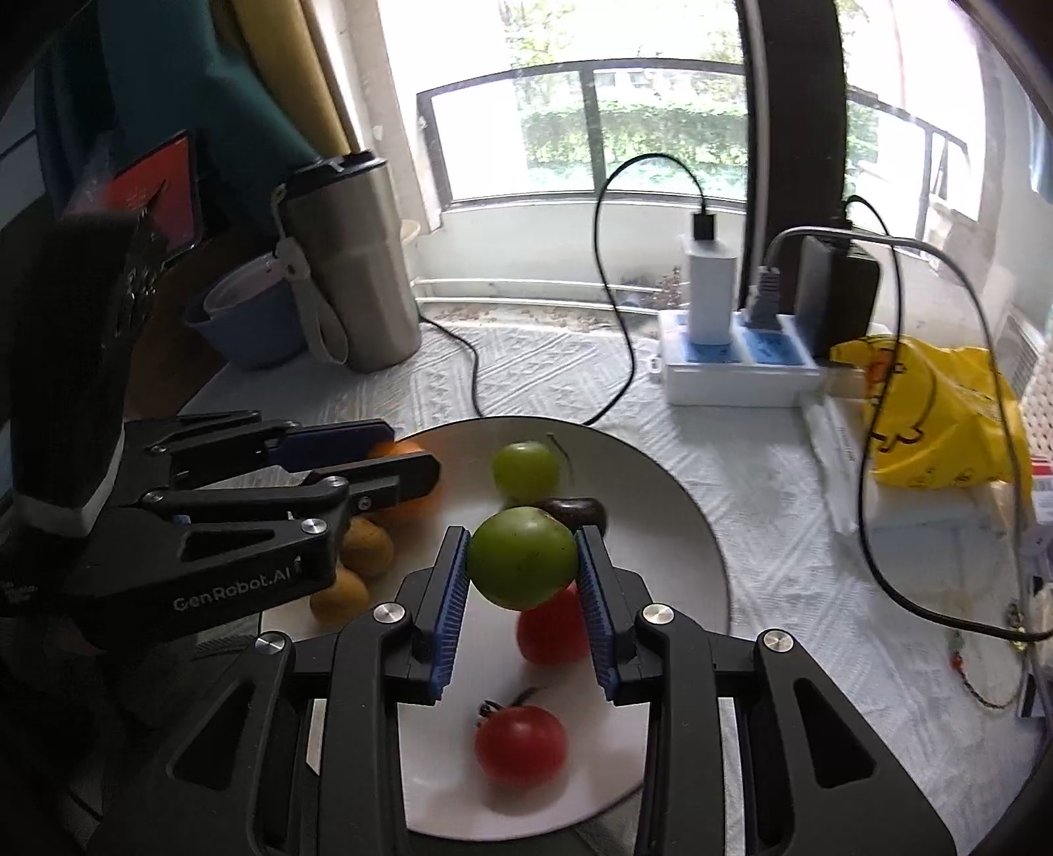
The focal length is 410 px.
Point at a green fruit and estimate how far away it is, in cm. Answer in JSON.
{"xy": [520, 554], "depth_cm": 10.4}
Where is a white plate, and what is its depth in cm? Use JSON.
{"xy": [659, 536], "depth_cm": 14.6}
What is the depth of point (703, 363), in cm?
20.6
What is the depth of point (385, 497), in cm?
13.6
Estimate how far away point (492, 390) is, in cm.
25.9
